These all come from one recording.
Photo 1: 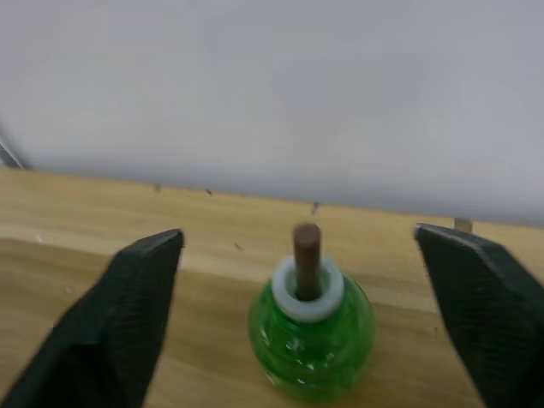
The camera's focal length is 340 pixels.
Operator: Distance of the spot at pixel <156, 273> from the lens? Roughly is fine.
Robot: 3 inches
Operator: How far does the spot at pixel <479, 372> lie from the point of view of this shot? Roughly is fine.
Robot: 3 inches
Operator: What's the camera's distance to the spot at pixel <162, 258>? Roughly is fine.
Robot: 3 inches
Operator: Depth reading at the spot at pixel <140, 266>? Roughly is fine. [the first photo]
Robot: 3 inches
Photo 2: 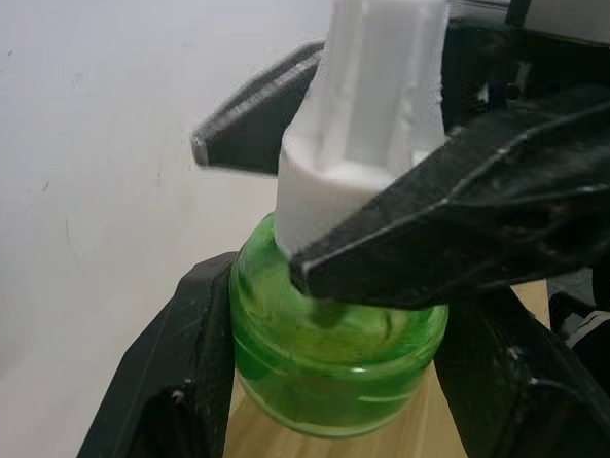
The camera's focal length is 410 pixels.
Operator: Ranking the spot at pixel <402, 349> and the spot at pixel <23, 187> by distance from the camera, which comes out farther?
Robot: The spot at pixel <23, 187>
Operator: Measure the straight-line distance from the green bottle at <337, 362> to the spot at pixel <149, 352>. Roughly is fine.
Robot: 1 inch
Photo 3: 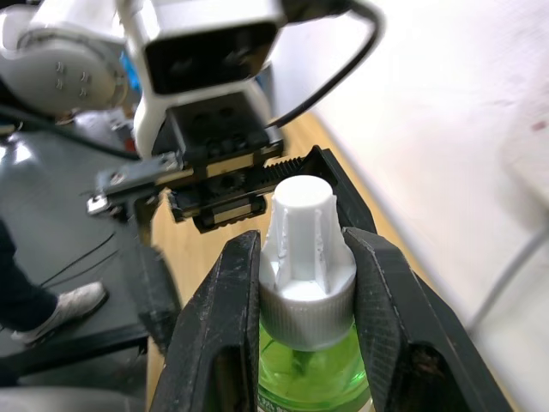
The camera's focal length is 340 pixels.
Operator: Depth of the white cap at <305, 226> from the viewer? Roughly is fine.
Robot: 3 inches
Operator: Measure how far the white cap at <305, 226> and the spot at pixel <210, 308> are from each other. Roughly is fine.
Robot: 1 inch
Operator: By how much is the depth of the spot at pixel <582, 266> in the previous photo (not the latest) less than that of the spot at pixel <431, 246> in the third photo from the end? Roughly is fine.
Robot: 1 inch
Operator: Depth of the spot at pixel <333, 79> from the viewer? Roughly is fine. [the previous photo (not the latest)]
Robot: 2 inches
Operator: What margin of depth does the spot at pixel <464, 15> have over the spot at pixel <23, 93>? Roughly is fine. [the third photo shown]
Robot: 2 inches
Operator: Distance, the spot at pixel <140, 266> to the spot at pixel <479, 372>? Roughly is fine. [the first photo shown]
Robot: 3 inches
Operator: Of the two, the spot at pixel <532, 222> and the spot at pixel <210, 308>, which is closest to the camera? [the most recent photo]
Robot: The spot at pixel <210, 308>
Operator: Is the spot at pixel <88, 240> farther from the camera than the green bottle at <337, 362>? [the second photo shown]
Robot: Yep
